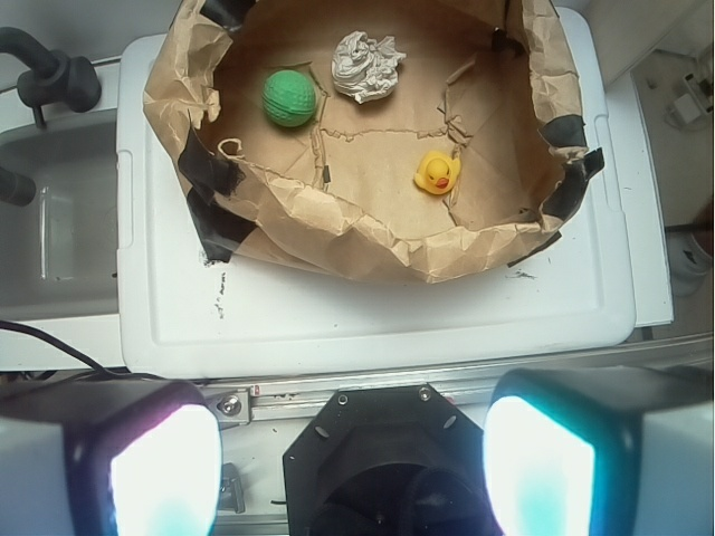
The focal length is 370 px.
1. Quick one: depth of the spot at pixel (129, 103)?
305 mm
2. Quick one: depth of the white lid @ (369, 313)?
286 mm
3. Quick one: depth of the wad @ (366, 64)?
275 mm
4. Quick one: depth of the spot at pixel (525, 175)?
284 mm
5. Quick one: depth of the spot at pixel (189, 42)?
205 mm
6. Quick one: depth of the spot at pixel (539, 40)?
193 mm
7. What's the distance to the spot at pixel (635, 297) from the camera position?
284 mm
8. Give the 3D distance separating the white lid @ (369, 313) and the wad @ (366, 64).
191 mm
